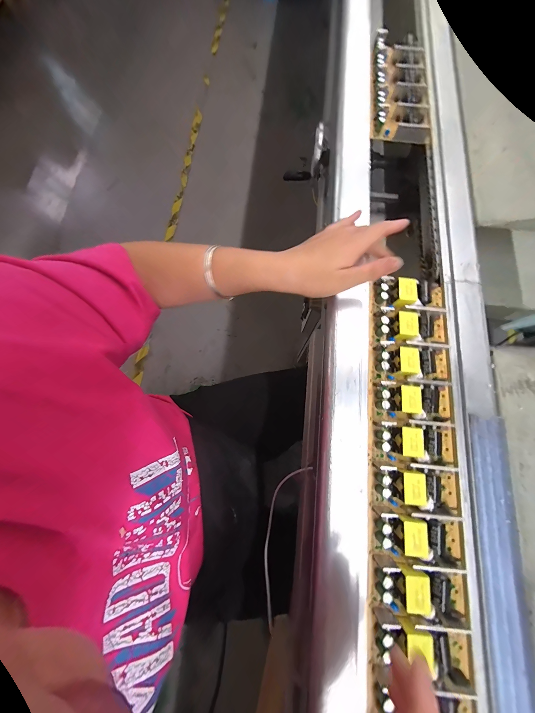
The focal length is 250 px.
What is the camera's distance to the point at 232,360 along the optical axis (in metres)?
1.24

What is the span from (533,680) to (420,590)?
115 mm

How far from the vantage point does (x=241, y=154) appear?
1.35 m

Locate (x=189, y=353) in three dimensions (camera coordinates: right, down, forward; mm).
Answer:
(-344, -15, 1088)

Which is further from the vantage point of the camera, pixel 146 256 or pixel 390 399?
pixel 146 256

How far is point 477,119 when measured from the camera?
0.40 m

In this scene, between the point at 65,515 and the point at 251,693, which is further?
the point at 251,693

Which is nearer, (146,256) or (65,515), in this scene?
(65,515)

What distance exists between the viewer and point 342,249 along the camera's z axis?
10.35 inches

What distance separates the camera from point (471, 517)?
0.25 m

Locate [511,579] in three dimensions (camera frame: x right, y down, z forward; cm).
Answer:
(23.3, 21.3, 23.7)

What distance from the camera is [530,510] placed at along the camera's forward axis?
0.840 ft

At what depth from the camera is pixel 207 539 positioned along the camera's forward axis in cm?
38.7

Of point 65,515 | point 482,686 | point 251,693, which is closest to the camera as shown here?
point 65,515

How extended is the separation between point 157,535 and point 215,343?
36.57 inches

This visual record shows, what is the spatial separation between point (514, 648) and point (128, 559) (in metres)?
0.35

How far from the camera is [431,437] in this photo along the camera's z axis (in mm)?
264

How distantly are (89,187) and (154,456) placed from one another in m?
1.60

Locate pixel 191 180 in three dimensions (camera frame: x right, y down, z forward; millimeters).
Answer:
(-392, -912, 1281)

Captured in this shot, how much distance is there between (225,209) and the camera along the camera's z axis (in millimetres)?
1206

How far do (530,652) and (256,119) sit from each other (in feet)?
6.63

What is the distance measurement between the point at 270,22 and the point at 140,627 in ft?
8.35

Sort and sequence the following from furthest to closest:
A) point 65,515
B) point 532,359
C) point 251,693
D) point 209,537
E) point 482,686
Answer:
point 251,693
point 209,537
point 532,359
point 482,686
point 65,515
